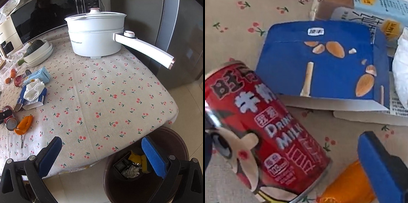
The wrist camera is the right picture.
### The blue almond box located at (323,64) — real length?
Along its longest axis, the blue almond box located at (323,64) measures 10.5 centimeters.

### Depth reading at the milk carton located at (376,10)?
In camera coordinates, the milk carton located at (376,10) has a depth of 17.2 centimeters.

### Need the farther of the blue almond box located at (323,64) and the orange peel located at (345,197) from the camera.
Given the blue almond box located at (323,64) and the orange peel located at (345,197), the farther one from the lens is the blue almond box.

### How far off is the red milk can located at (258,135) from whoever took this picture?
In camera coordinates, the red milk can located at (258,135) has a depth of 10.9 centimeters.

